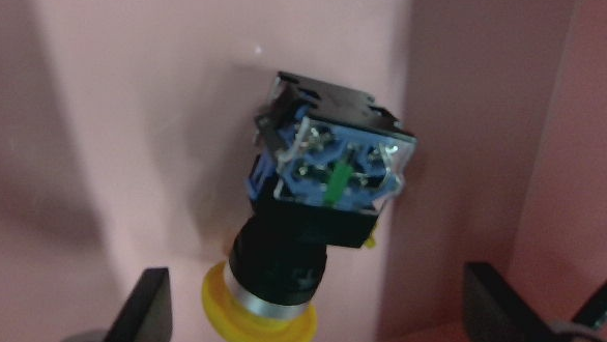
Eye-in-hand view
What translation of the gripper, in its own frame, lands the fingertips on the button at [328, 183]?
Right by 0.1 inches, up by 1.6 inches, back by 1.3 inches
